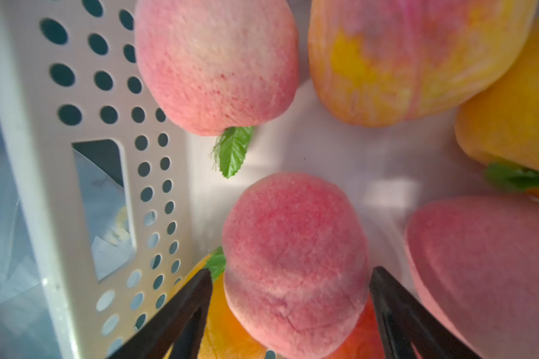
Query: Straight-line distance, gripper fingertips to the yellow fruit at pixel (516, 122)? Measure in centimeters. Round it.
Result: The gap is 11cm.
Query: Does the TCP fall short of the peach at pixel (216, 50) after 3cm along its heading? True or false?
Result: false
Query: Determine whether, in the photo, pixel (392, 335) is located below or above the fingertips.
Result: In the photo, pixel (392, 335) is below the fingertips.
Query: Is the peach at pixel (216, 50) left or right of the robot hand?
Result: The peach at pixel (216, 50)? left.
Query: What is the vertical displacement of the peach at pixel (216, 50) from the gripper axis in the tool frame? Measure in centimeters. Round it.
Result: Looks like 9cm up.
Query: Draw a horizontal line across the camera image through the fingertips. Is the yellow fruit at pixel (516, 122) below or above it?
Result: In the camera image, the yellow fruit at pixel (516, 122) is above the fingertips.
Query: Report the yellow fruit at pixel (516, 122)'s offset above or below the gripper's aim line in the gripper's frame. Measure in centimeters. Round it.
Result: Shift 7cm up.
